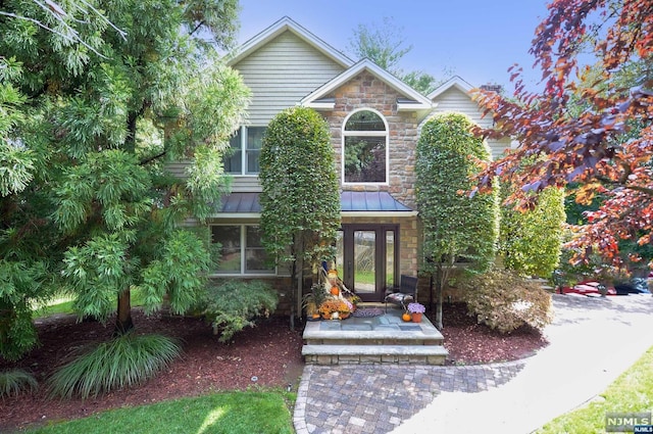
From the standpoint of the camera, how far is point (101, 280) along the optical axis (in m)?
5.09

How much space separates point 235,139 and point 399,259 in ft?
20.8

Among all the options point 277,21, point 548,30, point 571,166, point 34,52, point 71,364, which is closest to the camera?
point 571,166

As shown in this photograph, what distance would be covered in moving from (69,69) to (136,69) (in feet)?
3.29

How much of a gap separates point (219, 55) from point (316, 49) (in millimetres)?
4058

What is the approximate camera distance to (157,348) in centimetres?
631

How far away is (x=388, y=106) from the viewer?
9.16 meters

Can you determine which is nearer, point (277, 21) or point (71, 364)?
point (71, 364)

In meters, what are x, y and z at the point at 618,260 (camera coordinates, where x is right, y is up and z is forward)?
(3.43, -0.52, 3.65)

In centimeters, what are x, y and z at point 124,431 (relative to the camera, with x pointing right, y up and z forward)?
(-294, -312, 453)

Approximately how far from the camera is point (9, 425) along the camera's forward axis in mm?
4812

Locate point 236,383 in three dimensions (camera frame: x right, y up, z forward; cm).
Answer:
(-169, -312, 583)

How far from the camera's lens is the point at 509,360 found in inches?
258

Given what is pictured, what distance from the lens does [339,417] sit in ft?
15.5

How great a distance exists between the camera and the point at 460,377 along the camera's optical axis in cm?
590

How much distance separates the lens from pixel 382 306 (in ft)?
29.6

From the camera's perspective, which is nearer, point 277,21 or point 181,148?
point 181,148

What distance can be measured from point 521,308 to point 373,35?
836 inches

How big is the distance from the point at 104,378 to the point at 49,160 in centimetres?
389

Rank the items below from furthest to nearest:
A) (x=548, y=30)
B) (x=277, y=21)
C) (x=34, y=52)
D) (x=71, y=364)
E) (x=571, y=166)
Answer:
1. (x=277, y=21)
2. (x=71, y=364)
3. (x=34, y=52)
4. (x=548, y=30)
5. (x=571, y=166)

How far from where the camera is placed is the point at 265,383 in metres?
5.81

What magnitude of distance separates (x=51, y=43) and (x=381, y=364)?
8031 millimetres

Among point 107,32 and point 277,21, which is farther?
point 277,21
